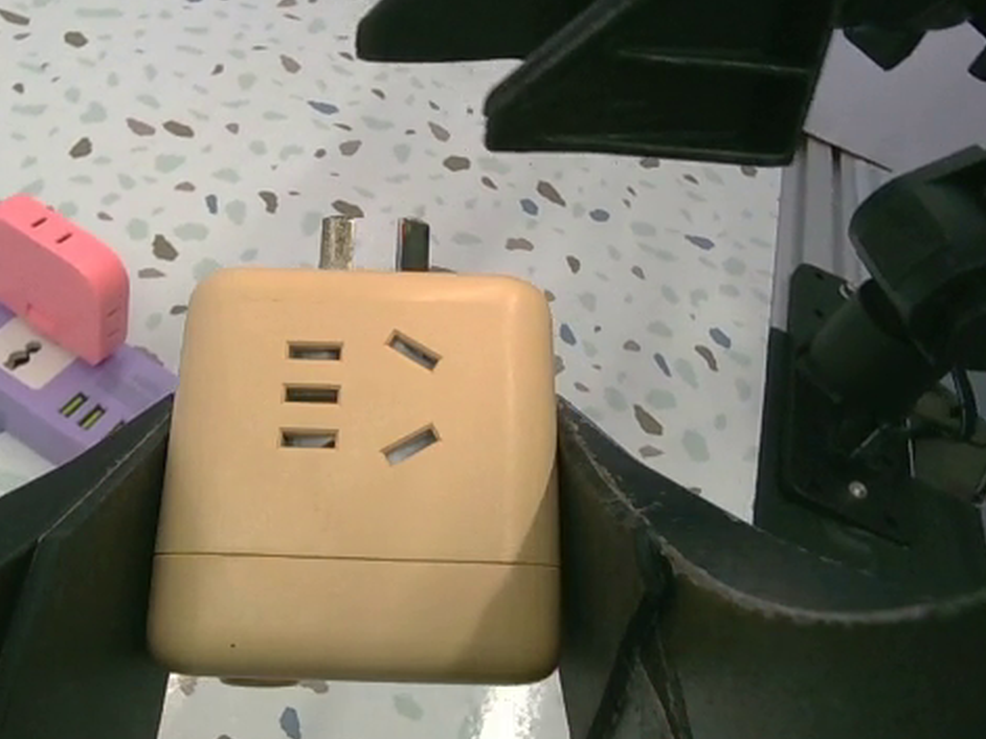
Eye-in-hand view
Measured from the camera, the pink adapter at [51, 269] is 31 cm away.
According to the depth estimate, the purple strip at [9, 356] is 33 cm from the camera.
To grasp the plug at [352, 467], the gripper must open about 5 cm.
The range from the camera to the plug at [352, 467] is 11 cm.
